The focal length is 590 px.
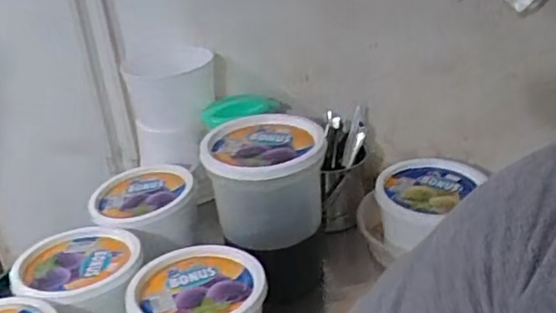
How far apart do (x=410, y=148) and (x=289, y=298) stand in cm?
37.1

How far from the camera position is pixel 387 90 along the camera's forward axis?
113.5 cm

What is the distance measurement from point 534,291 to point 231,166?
1.937ft

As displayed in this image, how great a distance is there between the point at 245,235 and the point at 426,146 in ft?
1.388

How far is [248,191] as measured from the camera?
0.778 meters

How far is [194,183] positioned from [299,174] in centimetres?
34.9

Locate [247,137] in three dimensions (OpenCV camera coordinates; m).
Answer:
(-0.045, -0.028, 0.888)

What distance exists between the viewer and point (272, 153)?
834mm

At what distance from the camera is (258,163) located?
0.808 m

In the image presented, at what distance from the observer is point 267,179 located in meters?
0.775

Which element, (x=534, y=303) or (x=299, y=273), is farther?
(x=299, y=273)

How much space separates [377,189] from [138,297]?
16.34 inches

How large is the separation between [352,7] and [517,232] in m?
0.879

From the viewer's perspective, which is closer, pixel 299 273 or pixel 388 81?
pixel 299 273

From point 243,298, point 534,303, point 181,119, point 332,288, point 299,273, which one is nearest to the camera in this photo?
point 534,303

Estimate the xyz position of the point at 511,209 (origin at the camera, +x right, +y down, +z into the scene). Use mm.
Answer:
(95, 21, 243)

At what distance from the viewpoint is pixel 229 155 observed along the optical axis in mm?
844

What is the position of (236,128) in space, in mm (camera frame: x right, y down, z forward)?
(-64, -43, 913)

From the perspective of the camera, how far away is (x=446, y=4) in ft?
3.452

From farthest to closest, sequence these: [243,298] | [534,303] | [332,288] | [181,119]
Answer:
[181,119] → [332,288] → [243,298] → [534,303]

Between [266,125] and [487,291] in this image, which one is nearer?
[487,291]

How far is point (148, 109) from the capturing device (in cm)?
114.0

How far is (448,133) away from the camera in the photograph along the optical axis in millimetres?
1076
